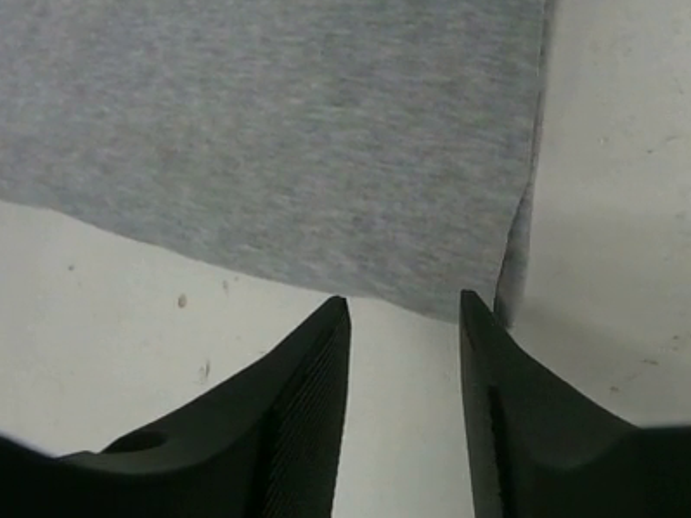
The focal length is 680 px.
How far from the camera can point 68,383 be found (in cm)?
31.5

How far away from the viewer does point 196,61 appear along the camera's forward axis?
0.794ft

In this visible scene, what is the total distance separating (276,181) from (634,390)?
0.13m

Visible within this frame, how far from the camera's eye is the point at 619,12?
0.15 m

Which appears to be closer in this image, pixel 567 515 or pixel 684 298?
pixel 567 515

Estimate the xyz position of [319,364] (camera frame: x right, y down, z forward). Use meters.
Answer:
(-0.004, 0.016, 0.109)

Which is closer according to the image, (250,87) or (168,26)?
(250,87)

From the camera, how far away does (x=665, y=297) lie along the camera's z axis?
6.11 inches

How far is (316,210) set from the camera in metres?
0.22

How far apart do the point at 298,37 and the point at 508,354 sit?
0.467 feet

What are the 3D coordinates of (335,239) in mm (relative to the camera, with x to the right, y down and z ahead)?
(-3, -6, 213)

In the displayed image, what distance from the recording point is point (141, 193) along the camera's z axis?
0.27 metres

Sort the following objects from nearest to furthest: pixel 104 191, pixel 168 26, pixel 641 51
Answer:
pixel 641 51 → pixel 168 26 → pixel 104 191

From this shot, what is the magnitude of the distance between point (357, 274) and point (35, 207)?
17.6 cm

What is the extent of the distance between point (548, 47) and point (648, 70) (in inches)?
1.03

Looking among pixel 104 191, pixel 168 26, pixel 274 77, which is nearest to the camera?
pixel 274 77

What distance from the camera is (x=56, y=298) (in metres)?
0.31

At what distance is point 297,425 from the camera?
0.09 meters

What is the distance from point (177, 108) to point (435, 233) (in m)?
0.11

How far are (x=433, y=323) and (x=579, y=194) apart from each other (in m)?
0.06

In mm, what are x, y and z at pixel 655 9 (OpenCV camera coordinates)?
(72, -58, 148)

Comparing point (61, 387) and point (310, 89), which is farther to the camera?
point (61, 387)

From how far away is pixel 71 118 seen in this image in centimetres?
29.0
